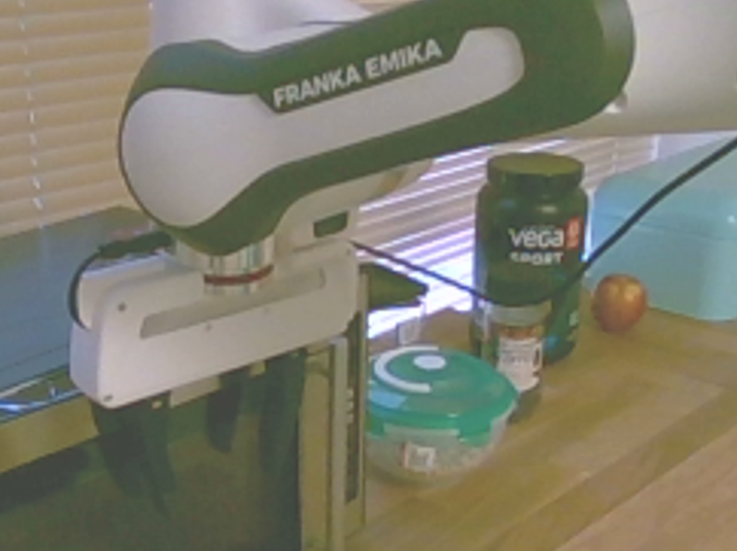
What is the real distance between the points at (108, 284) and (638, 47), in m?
0.340
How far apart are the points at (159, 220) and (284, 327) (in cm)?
21.4
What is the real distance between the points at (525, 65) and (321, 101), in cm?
9.0
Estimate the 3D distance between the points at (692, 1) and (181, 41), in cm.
29.6
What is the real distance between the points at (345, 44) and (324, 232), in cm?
25.6
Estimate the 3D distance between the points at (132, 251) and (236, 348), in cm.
10.0
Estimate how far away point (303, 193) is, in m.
0.528
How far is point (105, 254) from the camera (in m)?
0.681
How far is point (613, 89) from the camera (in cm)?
44.7
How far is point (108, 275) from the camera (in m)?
0.689
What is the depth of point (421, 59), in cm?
47.0
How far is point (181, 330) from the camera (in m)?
0.722
